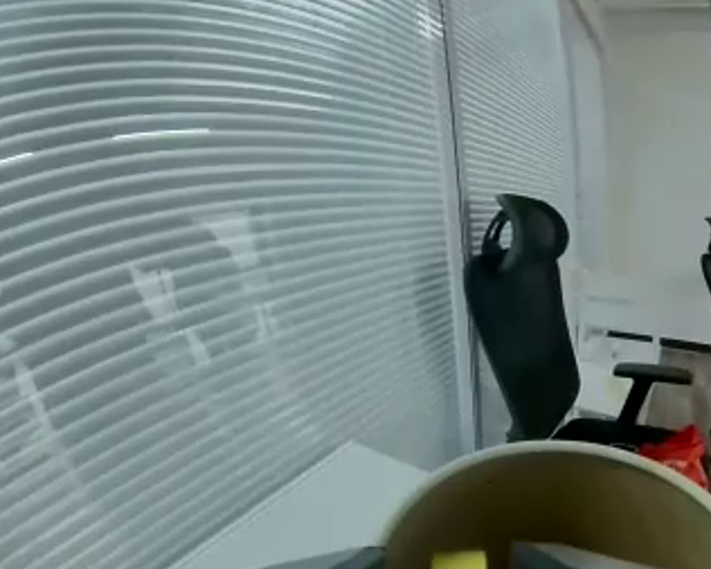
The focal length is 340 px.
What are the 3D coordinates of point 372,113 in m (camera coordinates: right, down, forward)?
(0.019, -0.303, 0.615)

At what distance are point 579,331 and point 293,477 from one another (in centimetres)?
144.5

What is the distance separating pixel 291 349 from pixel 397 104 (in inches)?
19.32

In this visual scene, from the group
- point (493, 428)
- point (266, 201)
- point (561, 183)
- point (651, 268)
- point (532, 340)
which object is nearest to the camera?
point (266, 201)

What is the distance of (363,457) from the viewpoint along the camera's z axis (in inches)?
18.75

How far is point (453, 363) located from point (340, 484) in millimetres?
466

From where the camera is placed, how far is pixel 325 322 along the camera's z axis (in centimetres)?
54.7

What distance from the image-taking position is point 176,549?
0.342 meters

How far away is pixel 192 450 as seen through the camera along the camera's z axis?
1.282 ft

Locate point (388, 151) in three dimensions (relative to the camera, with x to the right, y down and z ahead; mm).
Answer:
(52, -244, 640)

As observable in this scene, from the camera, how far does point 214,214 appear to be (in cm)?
44.2

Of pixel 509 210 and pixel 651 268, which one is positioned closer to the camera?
pixel 509 210

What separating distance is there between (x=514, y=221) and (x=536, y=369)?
36.3 centimetres

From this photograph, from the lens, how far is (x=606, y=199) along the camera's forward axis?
1994 millimetres

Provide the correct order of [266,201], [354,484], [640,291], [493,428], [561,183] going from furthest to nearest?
[561,183]
[640,291]
[493,428]
[266,201]
[354,484]

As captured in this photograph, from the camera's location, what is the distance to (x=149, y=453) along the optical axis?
1.177 ft

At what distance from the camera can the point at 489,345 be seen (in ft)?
2.104

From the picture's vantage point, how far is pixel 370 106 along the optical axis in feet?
2.000

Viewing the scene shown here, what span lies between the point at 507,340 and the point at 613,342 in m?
1.172

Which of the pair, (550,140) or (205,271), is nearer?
(205,271)

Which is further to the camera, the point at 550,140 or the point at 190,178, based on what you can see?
the point at 550,140

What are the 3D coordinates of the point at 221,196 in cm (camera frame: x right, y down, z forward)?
(-16.8, -11.3, 44.8)

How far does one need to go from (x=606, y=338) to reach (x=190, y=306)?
1770mm
